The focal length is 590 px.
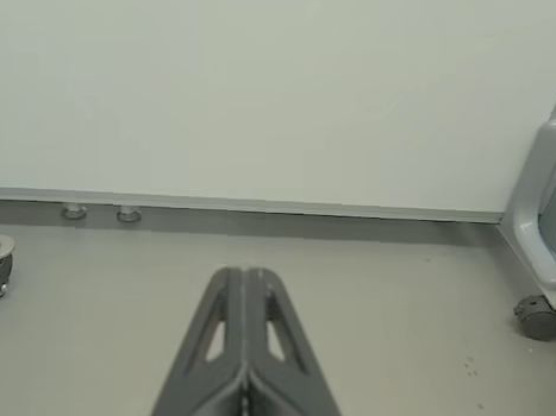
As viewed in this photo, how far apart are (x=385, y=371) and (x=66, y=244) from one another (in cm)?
48.9

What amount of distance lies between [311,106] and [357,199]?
0.551ft

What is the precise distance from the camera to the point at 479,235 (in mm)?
990

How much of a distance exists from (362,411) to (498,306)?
303 millimetres

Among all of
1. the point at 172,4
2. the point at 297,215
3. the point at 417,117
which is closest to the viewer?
the point at 172,4

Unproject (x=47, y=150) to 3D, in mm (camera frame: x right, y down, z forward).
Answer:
(-314, -80, 779)

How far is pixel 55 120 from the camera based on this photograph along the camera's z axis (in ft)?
2.49

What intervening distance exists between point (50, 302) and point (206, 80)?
35.6cm

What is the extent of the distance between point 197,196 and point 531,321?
19.27 inches

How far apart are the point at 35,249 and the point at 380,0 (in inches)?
22.65

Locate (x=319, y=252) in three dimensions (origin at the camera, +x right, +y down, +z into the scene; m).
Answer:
(0.065, 0.070, 0.905)

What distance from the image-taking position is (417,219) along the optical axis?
912 mm

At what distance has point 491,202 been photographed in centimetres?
90.6

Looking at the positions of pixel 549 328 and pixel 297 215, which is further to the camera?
pixel 297 215

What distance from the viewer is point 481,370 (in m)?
0.74

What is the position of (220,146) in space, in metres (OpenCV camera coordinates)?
(-0.078, -0.084, 0.807)

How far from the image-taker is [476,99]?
0.81m

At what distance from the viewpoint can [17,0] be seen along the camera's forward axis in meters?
0.67

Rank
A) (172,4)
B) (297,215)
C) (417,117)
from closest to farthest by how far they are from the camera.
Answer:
1. (172,4)
2. (417,117)
3. (297,215)

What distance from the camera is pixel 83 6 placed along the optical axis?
2.248 ft

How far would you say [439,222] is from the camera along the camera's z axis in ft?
3.31
